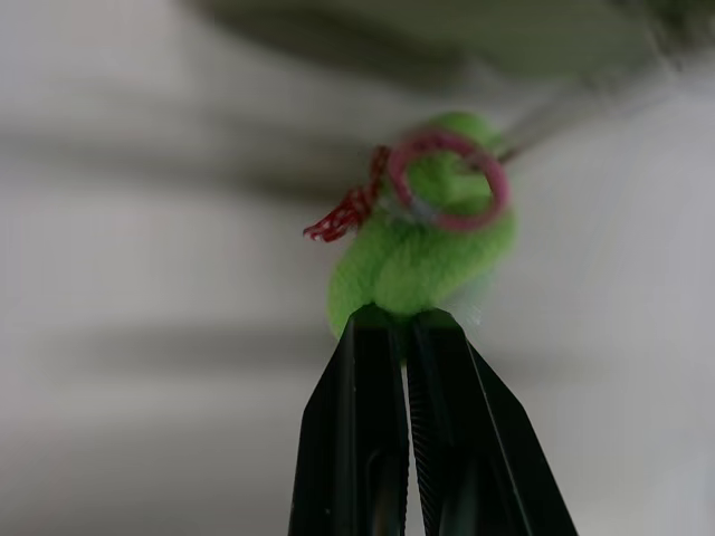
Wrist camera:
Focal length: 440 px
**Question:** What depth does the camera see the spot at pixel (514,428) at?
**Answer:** The photo places the spot at pixel (514,428) at a depth of 64 millimeters.

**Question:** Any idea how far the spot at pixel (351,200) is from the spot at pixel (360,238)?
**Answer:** Taking depth into account, the spot at pixel (351,200) and the spot at pixel (360,238) are 23 millimeters apart.

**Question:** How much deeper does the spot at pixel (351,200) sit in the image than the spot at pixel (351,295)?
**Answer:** Relative to the spot at pixel (351,295), the spot at pixel (351,200) is further back by 22 millimeters.

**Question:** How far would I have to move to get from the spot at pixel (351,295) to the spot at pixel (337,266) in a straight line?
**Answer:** distance from the spot at pixel (351,295) to the spot at pixel (337,266) is roughly 8 millimeters

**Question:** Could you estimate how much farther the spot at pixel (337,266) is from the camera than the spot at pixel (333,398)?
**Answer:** Measured from the camera, the spot at pixel (337,266) sits behind the spot at pixel (333,398) by 30 millimeters.

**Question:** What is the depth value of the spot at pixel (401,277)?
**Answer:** The range from the camera to the spot at pixel (401,277) is 86 millimeters.

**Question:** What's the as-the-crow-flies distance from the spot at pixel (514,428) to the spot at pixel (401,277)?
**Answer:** The actual distance between the spot at pixel (514,428) and the spot at pixel (401,277) is close to 34 millimeters.

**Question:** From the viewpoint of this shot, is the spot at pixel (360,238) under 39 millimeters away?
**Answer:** no

